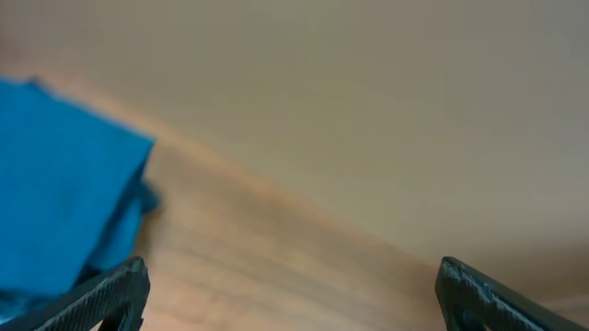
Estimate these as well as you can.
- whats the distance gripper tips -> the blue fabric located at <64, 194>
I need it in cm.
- Approx. 37.2 centimeters
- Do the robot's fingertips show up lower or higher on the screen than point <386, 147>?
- Lower
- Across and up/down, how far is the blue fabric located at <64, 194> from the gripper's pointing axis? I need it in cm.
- 27.2 centimeters to the left / 11.2 centimeters down
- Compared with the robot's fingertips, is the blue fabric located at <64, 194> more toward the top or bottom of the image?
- Top
